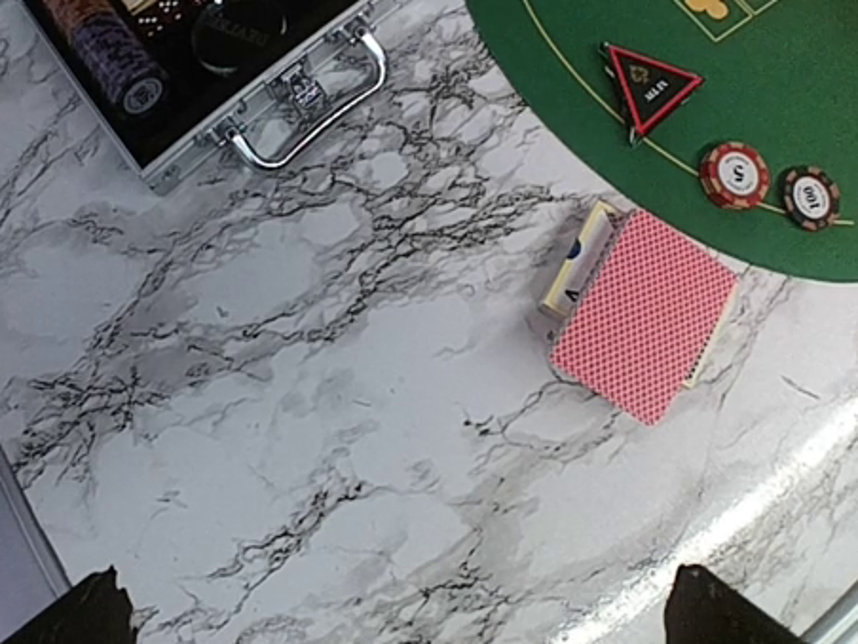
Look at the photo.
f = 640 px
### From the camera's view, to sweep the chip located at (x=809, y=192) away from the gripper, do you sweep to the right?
Yes.

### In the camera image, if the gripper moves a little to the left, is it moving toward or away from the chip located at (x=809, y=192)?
Away from.

